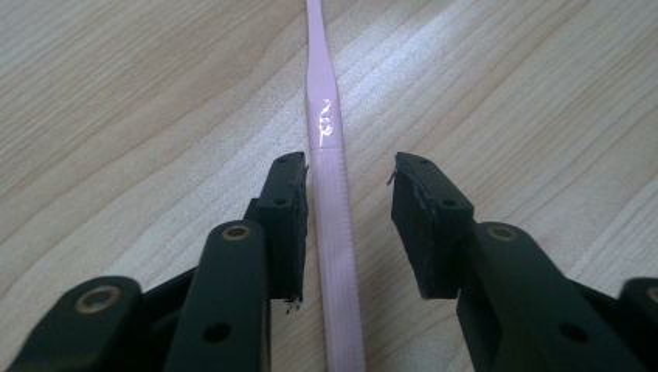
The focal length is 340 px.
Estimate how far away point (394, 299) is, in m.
0.12
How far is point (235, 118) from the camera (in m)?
0.13
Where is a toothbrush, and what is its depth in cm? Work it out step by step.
Pixel: (346, 358)
Endpoints: (314, 187), (347, 184)
Apparent size = sqrt((347 - 314)**2 + (187 - 184)**2) = 33 px
Physical size ~ 1.2 cm
Distance = focal length * physical size / apparent size = 340 * 1.2 / 33 = 12.4 cm
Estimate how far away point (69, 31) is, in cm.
13.3
